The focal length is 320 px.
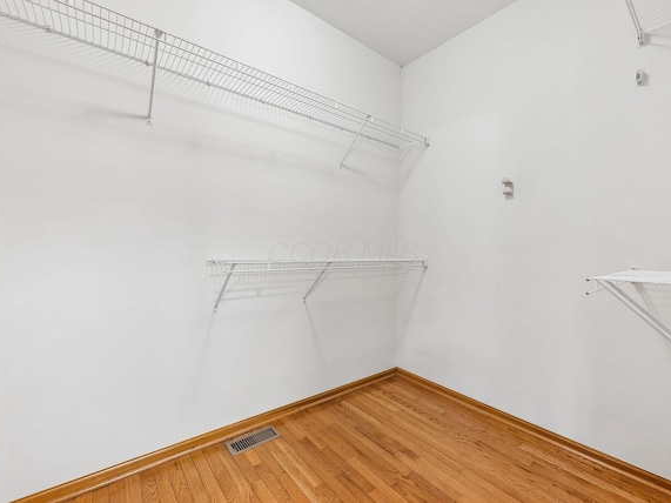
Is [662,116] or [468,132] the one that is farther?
[468,132]

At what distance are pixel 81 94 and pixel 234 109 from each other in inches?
28.1

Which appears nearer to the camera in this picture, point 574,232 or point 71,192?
point 71,192

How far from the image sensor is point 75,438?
4.84 ft

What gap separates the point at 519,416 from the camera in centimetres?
199

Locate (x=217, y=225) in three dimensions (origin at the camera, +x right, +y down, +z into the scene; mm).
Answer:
(-678, -153, 1844)

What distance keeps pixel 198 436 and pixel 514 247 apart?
2227mm

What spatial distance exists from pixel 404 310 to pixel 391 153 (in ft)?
4.55

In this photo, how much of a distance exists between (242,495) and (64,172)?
65.9 inches

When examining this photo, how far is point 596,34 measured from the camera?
1.67 meters

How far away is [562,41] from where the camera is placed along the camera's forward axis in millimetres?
1809

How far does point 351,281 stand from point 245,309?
0.89 meters

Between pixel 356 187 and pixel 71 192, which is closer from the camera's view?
pixel 71 192

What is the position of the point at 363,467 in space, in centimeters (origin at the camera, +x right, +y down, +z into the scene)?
(15, 113, 165)

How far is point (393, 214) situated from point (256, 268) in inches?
53.2

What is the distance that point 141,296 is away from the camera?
162 centimetres

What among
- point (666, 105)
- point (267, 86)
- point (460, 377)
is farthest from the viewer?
point (460, 377)

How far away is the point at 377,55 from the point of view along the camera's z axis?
8.69 ft

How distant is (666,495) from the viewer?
142 cm

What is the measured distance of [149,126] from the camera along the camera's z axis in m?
1.63

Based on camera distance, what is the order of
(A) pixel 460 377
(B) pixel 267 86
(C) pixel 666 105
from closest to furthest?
(C) pixel 666 105 < (B) pixel 267 86 < (A) pixel 460 377

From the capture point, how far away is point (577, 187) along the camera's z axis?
1742 mm

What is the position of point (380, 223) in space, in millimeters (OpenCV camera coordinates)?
(386, -236, 2684)
